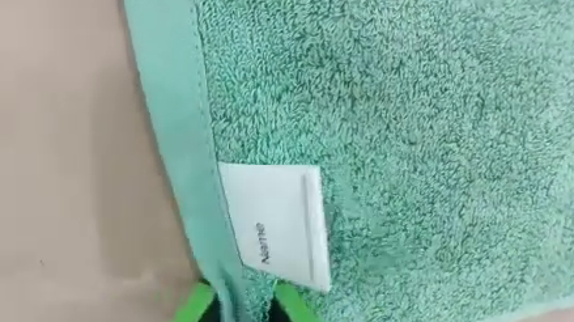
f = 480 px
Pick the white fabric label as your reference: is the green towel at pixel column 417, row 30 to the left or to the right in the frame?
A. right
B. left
A
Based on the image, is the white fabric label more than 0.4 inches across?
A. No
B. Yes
B
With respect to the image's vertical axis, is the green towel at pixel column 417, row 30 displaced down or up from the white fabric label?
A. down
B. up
B
